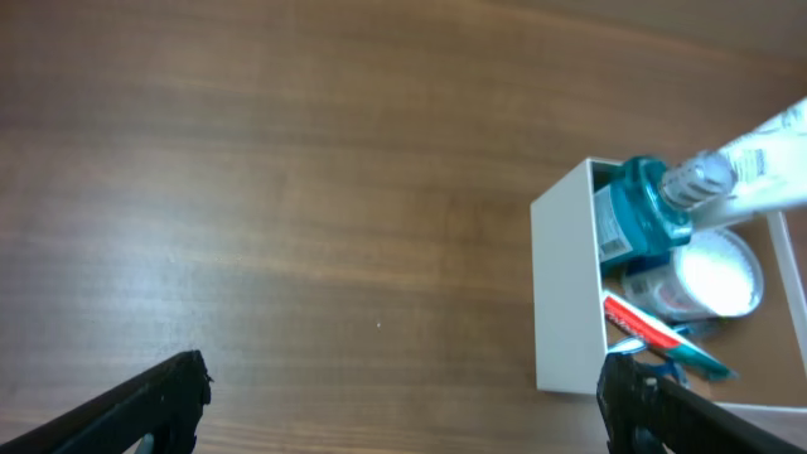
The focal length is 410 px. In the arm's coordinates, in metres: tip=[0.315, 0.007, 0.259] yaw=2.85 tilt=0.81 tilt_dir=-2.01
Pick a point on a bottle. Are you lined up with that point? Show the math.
Bottle: pixel (651, 194)
Where the gripper would land if lowered straight down: (351, 374)
Offset right in the picture ≈ 0.203 m
Offset up in the picture ≈ 0.124 m
Picture right, in the arm's axes = (cos(yaw), sin(yaw)) = (cos(2.85), sin(2.85)) = (-0.958, 0.287)
Picture up, in the arm's axes = (-sin(yaw), cos(yaw)) = (-0.287, -0.958)
Move = offset right × picture right + offset up × picture up = 0.203 × (-0.958, 0.287) + 0.124 × (-0.287, -0.958) = (-0.230, -0.061) m
Goal = tip + move = (0.315, 0.007) + (-0.230, -0.061) = (0.085, -0.054) m
Length of the move = √((-0.230)² + (-0.061)²) = 0.238 m
Lined up (within 0.02 m)? 0.238 ≥ 0.02, so no
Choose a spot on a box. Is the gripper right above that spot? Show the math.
Box: pixel (760, 344)
Where the gripper would land if lowered straight down: (351, 374)
Offset right in the picture ≈ 0.348 m
Offset up in the picture ≈ 0.026 m
Picture right, in the arm's axes = (cos(yaw), sin(yaw)) = (cos(2.85), sin(2.85)) = (-0.958, 0.287)
Picture up, in the arm's axes = (-sin(yaw), cos(yaw)) = (-0.287, -0.958)
Move = offset right × picture right + offset up × picture up = 0.348 × (-0.958, 0.287) + 0.026 × (-0.287, -0.958) = (-0.341, 0.075) m
Goal = tip + move = (0.315, 0.007) + (-0.341, 0.075) = (-0.026, 0.082) m
Length of the move = √((-0.341)² + 0.075²) = 0.349 m
Lined up (within 0.02 m)? 0.349 ≥ 0.02, so no
